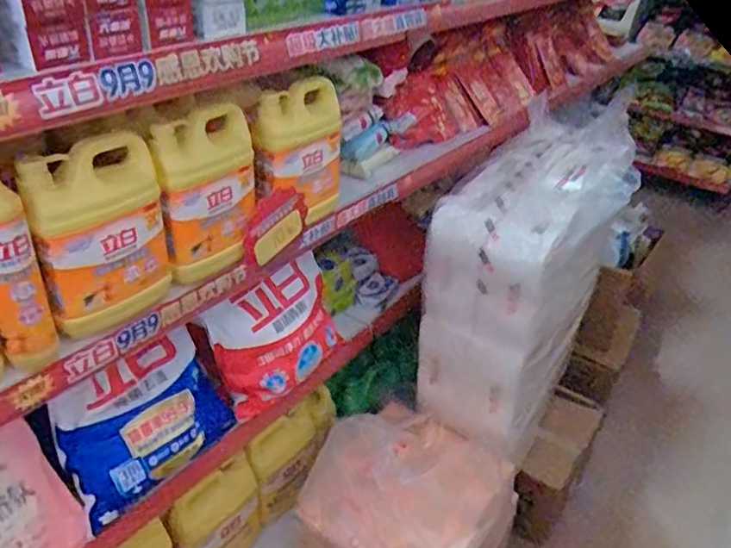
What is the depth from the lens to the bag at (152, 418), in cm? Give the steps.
Opposite edges: (62, 470), (212, 384)
Real size parallel to the image plane ~ 25.7 cm
Size in pixels = sqrt((212 - 62)**2 + (470 - 384)**2) = 173 px
Focal length ~ 610 px
Distance from the camera = focal length * real size / size in pixels = 610 * 25.7 / 173 = 90.6 cm
